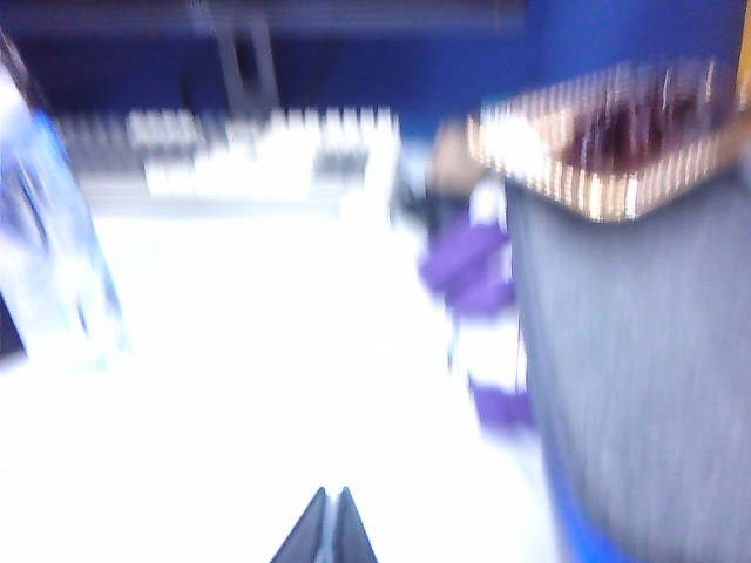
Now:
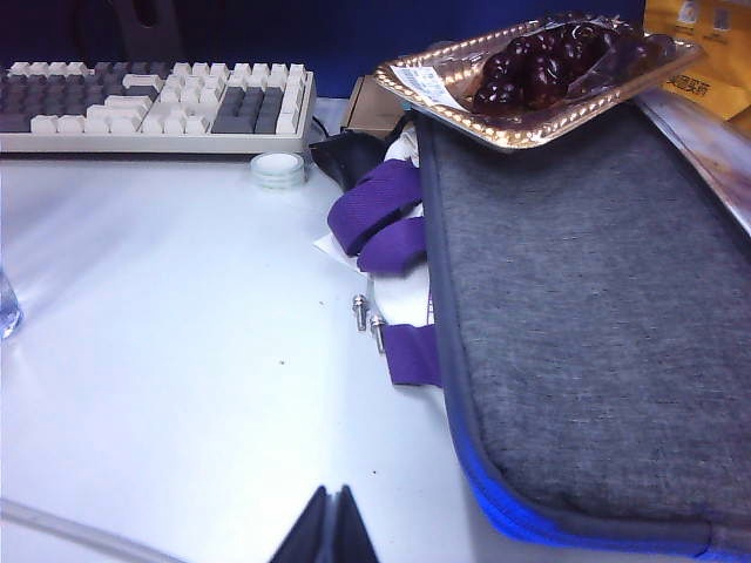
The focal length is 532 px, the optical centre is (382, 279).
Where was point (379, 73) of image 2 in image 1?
[470, 133]
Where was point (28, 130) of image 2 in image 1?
[143, 180]
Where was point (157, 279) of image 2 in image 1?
[257, 322]
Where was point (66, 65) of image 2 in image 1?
[176, 116]
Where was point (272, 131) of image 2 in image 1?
[361, 182]
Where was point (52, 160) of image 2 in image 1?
[162, 206]
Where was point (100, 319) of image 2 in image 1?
[208, 359]
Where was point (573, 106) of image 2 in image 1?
[667, 166]
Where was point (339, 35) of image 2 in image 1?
[424, 89]
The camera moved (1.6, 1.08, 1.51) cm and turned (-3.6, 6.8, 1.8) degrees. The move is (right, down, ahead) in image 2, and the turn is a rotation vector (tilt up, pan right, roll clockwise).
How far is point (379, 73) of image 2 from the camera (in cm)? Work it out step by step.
In image 1: (470, 133)
Lens distortion: small
With the camera's turn undone = (470, 133) rotated by (3.6, -6.8, -1.8) degrees = (402, 97)
Shift in y = 97 - 73 = 24 px
Pixels from centre = 97 - 279 = -182 px
Depth = (focal length × move down - pixels from centre × move ahead) / shift = (532 × 1.08 - (-182) × 1.51) / 24 = (574.56 - (-274.82)) / 24 = 849.38 / 24 = 35.4 cm
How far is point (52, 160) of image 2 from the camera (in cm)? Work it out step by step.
In image 1: (162, 206)
Lens distortion: small
With the camera's turn undone = (162, 206) rotated by (3.6, -6.8, -1.8) degrees = (78, 175)
Shift in x = 78 - 52 = 26 px
Pixels from centre = 78 - 382 = -304 px
Depth = (focal length × move right - pixels from centre × move ahead) / shift = (532 × 1.6 - (-304) × 1.51) / 26 = (851.2 - (-459.04)) / 26 = 1310.24 / 26 = 50.4 cm
